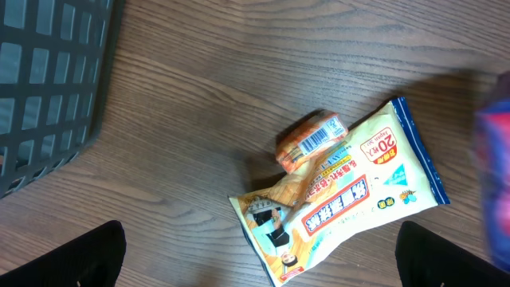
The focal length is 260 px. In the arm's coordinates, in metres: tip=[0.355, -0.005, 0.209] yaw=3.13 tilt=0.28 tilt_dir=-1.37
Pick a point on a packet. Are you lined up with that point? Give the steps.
Packet: at (369, 183)
Spot straight below the gripper: (266, 139)
Offset right in the image: about 0.114 m
Offset up in the image: about -0.042 m
Image right, in the arm's axes = (cos(yaw), sin(yaw)) = (cos(3.13), sin(3.13)) = (-1.000, 0.012)
Image up, in the arm's axes = (-sin(yaw), cos(yaw)) = (-0.012, -1.000)
Move = offset right * image right + offset up * image up = 0.114 * (-1.000, 0.012) + (-0.042) * (-0.012, -1.000) = (-0.113, 0.043) m
New position = tip + move = (0.355, -0.005) + (-0.113, 0.043) = (0.242, 0.038) m
Distance to move = sqrt((-0.113)^2 + 0.043^2) = 0.121 m
Lined up (within 0.02 m)? 0.121 >= 0.02, so no
